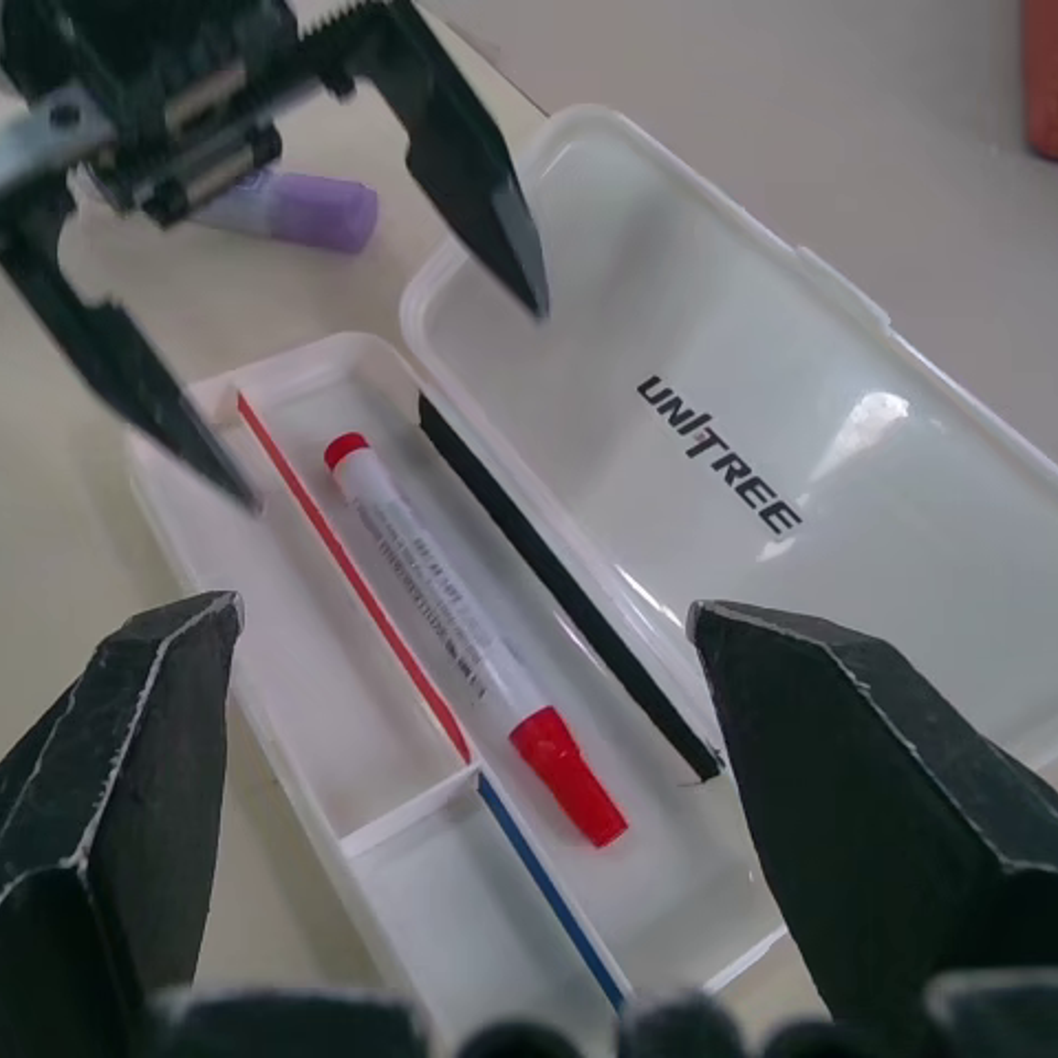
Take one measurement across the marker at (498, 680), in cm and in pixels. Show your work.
Actual size ≈ 13.3 cm
Opposite edges: (331, 444), (611, 840)
Size in pixels = √((611 - 331)² + (840 - 444)²) = 485 px
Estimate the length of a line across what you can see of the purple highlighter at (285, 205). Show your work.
Actual size ≈ 2.4 cm
Opposite edges: (280, 238), (292, 173)
Size in pixels = √((292 - 280)² + (238 - 173)²) = 66 px
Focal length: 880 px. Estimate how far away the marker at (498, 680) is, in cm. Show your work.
Depth = focal length · actual size / size in pixels = 880 · 13.3 / 485 = 24.1 cm
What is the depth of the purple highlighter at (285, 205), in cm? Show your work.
Depth = focal length · actual size / size in pixels = 880 · 2.4 / 66 = 32.0 cm
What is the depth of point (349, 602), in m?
0.237
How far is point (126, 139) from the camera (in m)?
0.175
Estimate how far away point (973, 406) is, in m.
0.180
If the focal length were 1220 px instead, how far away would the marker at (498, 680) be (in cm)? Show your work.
Depth = focal length · actual size / size in pixels = 1220 · 13.3 / 485 = 33.5 cm
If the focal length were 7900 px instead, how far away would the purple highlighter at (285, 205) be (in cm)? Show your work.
Depth = focal length · actual size / size in pixels = 7900 · 2.4 / 66 = 287.3 cm
